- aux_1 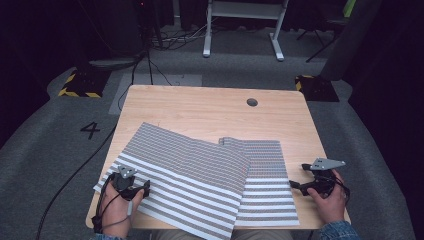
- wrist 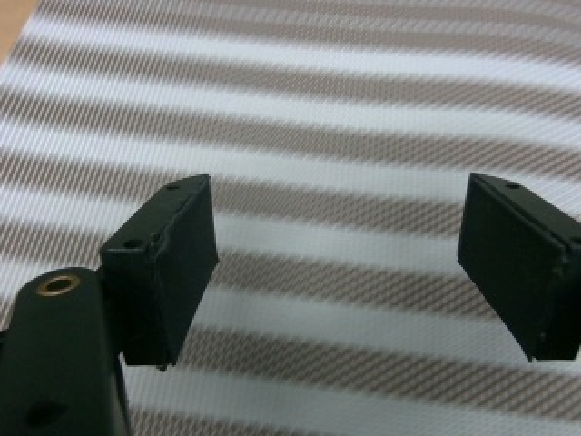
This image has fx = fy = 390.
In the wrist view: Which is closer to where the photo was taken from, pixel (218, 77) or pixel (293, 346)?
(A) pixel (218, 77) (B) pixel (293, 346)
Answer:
(B)
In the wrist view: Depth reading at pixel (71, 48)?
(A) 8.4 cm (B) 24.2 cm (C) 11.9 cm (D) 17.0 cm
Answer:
(D)
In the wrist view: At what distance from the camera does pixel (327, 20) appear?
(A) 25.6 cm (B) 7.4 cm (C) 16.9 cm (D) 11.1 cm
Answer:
(C)
